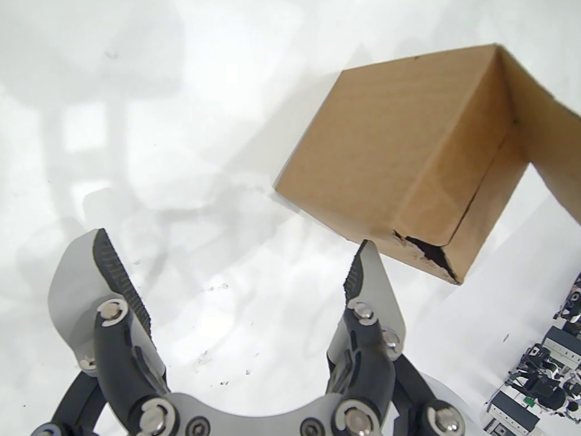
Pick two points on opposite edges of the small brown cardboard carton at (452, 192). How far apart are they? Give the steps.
Real size ≈ 10.0 cm
Opposite edges: (437, 52), (462, 281)
Size in the image = √((462 − 437)² + (281 − 52)²) = 230 px
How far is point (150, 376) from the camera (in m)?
0.070
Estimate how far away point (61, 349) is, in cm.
14.2
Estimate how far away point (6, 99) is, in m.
0.094
